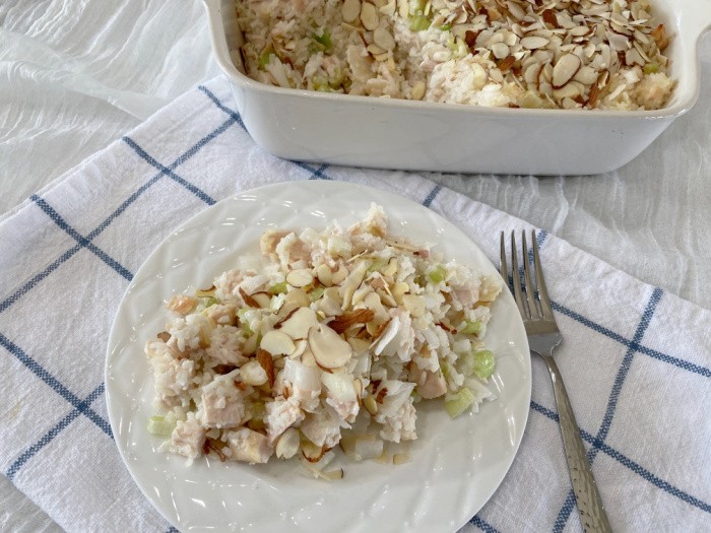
camera distance: the chicken and rice casserole at (322,347) less than the point at (395,30)?
A: No
B: Yes
Answer: B
camera distance: the white ceramic plate less than the point at (687,96)?
A: Yes
B: No
Answer: A
camera distance: the point at (578,159) less than the sliced almond at (350,319)?
A: Yes
B: No
Answer: B
What depth would a depth sensor at the camera report for the point at (608,381)?
A: 97.6 centimetres
B: 53.1 centimetres
Answer: B
How far are the chicken and rice casserole at (322,347) and the white ceramic plate at (282,485) from each other?
A: 4.3 centimetres
B: 7.1 centimetres
C: 2.7 centimetres
Answer: B
Estimate the real-world distance between the point at (395,30) and the sliced almond at (350,319).
A: 20.9 centimetres
B: 30.9 centimetres
Answer: A
Measure the straight-line distance from the point at (608,381) to the point at (687,96).
A: 17.0 centimetres
B: 3.6 centimetres
C: 7.8 centimetres
Answer: A
